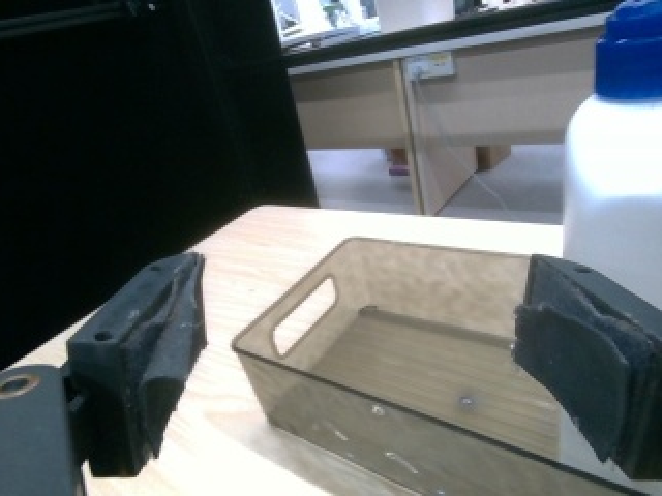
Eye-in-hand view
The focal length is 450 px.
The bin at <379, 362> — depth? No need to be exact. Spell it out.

Three hundred sixty-three millimetres.

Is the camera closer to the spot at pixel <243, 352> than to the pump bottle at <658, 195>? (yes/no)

No.

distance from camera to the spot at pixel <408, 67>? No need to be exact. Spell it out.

One thousand five hundred ninety-two millimetres.

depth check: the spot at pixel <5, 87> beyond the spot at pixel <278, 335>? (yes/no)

Yes.

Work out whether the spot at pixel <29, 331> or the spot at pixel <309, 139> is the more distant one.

The spot at pixel <309, 139>.

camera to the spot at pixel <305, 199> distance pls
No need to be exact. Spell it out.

One thousand five hundred fifty-five millimetres.

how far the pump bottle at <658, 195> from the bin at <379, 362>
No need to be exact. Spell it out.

Two hundred seventy millimetres.

